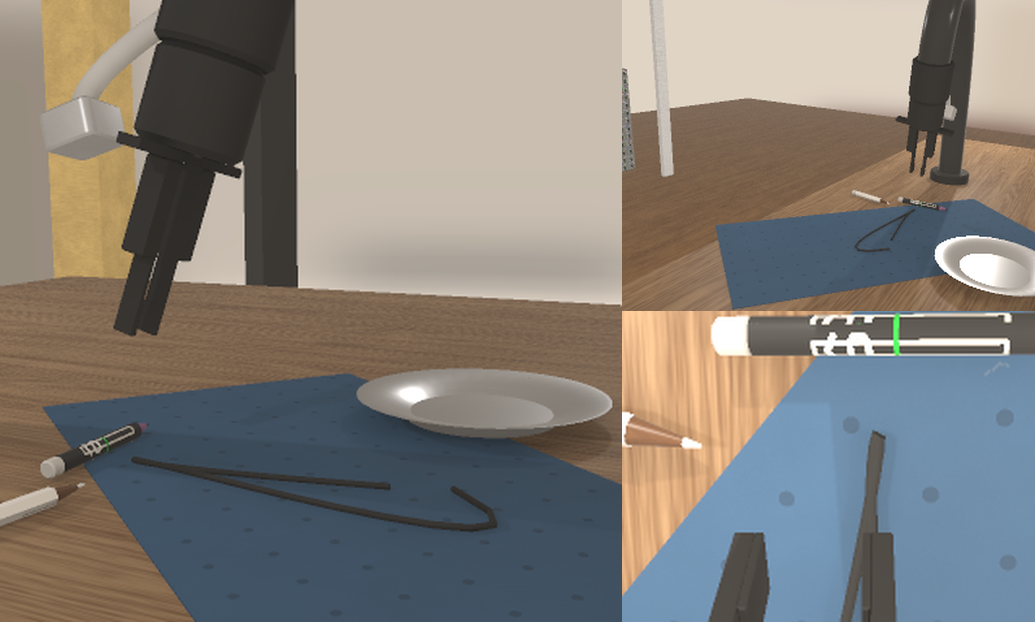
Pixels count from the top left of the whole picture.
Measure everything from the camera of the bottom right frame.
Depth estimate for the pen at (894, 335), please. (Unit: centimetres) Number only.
16.2
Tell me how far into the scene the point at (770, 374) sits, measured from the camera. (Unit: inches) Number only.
7.2
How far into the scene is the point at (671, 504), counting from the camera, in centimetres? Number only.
20.1
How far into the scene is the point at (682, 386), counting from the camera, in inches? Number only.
7.5
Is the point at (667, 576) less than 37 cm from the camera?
yes
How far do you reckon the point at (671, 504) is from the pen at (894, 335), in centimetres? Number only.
8.6
